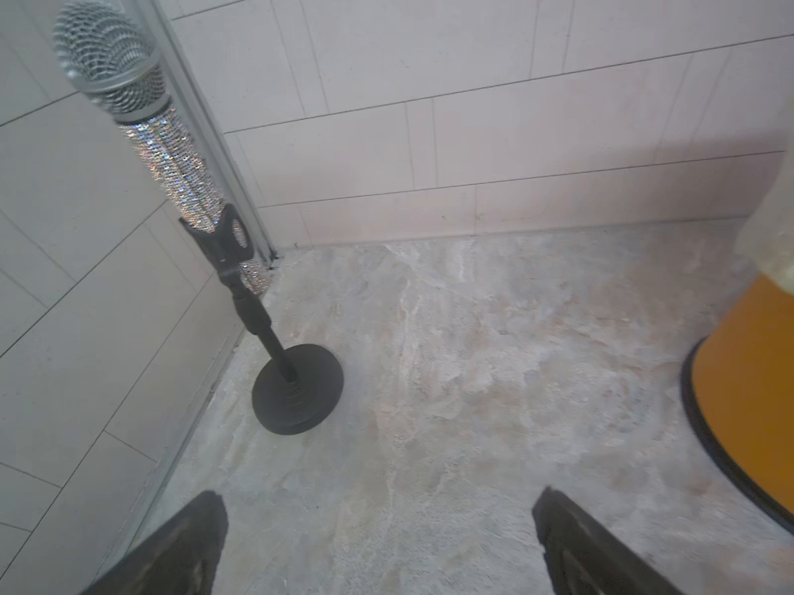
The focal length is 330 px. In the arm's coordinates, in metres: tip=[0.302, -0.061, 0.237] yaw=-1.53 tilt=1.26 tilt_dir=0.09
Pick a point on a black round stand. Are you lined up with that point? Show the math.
Black round stand: at (296, 391)
Going straight down, the gripper lands: below the picture
Gap right in the picture ≈ -0.138 m
Gap up in the picture ≈ 0.180 m
Picture right, in the arm's axes = (cos(yaw), sin(yaw)) = (cos(-1.53), sin(-1.53)) = (0.041, -0.999)
Picture up, in the arm's axes = (-sin(yaw), cos(yaw)) = (0.999, 0.041)
Move = gap right * picture right + gap up * picture up = -0.138 * (0.041, -0.999) + 0.180 * (0.999, 0.041) = (0.174, 0.145) m
Goal = tip + move = (0.302, -0.061) + (0.174, 0.145) = (0.476, 0.084) m
Length of the move = sqrt(0.174^2 + 0.145^2) = 0.226 m
Lined up (within 0.02 m)? 0.226 >= 0.02, so no
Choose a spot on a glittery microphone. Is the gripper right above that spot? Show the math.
Glittery microphone: at (168, 154)
Going straight down, the gripper lands: below the picture
Gap right in the picture ≈ -0.136 m
Gap up in the picture ≈ 0.193 m
Picture right, in the arm's axes = (cos(yaw), sin(yaw)) = (cos(-1.53), sin(-1.53)) = (0.041, -0.999)
Picture up, in the arm's axes = (-sin(yaw), cos(yaw)) = (0.999, 0.041)
Move = gap right * picture right + gap up * picture up = -0.136 * (0.041, -0.999) + 0.193 * (0.999, 0.041) = (0.187, 0.144) m
Goal = tip + move = (0.302, -0.061) + (0.187, 0.144) = (0.489, 0.083) m
Length of the move = sqrt(0.187^2 + 0.144^2) = 0.236 m
Lined up (within 0.02 m)? 0.236 >= 0.02, so no
